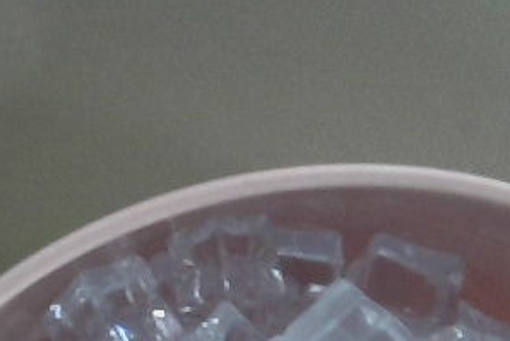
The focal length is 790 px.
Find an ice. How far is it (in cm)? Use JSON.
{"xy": [411, 278], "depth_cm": 18.9}
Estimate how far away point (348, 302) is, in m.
0.17
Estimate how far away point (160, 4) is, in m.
0.22
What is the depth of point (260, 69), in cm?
22.4
